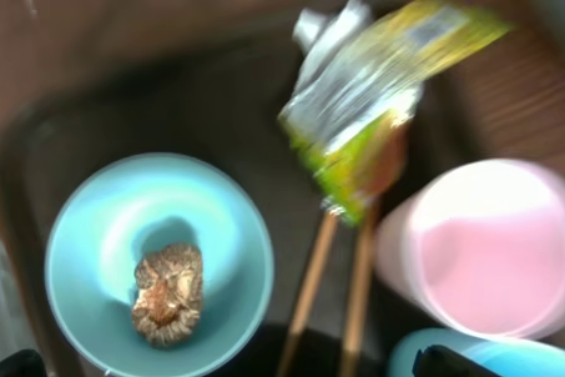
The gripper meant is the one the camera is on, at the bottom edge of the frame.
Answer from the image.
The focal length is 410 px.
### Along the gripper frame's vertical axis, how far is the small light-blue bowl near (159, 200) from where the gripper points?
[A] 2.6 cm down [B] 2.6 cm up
A

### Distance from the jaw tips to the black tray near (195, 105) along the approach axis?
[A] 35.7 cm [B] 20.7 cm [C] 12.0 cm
B

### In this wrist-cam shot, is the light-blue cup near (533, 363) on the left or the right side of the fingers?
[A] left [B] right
B

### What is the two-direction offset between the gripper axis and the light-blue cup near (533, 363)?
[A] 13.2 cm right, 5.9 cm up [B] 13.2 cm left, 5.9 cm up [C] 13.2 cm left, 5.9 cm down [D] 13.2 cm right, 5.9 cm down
D

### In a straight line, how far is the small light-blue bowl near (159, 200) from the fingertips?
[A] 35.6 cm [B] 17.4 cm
B

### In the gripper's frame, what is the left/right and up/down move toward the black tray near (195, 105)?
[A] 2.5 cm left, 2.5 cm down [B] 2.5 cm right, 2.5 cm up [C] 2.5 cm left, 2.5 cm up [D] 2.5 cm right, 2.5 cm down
C

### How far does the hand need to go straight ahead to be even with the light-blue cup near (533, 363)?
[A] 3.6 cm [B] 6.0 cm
B

